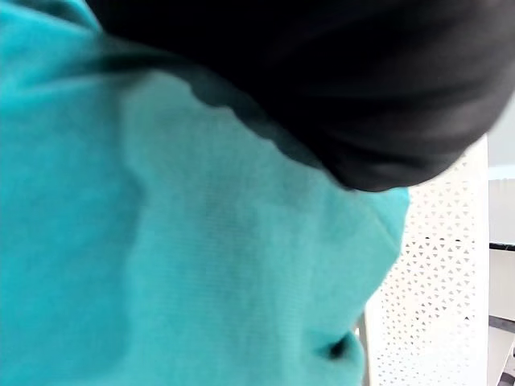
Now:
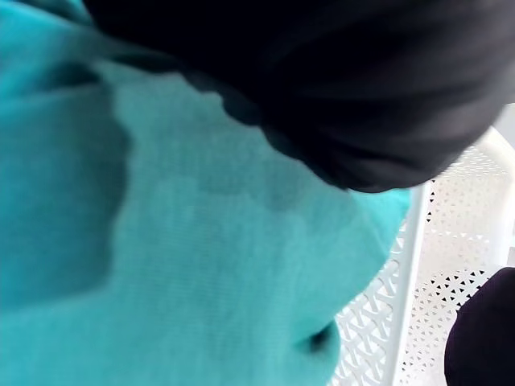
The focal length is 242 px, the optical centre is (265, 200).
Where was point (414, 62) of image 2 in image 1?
on the gripper
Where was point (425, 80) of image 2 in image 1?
on the gripper
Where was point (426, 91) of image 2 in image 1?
on the gripper
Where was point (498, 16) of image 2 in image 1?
on the gripper
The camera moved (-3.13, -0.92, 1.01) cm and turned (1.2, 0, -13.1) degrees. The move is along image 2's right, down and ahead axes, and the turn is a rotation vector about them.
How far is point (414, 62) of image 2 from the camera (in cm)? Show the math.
In image 1: it moves with the camera, so can't triangulate
Depth by eye ≈ 4.8 cm
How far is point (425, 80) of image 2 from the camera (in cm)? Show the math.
In image 1: it moves with the camera, so can't triangulate
Depth by eye ≈ 5.0 cm
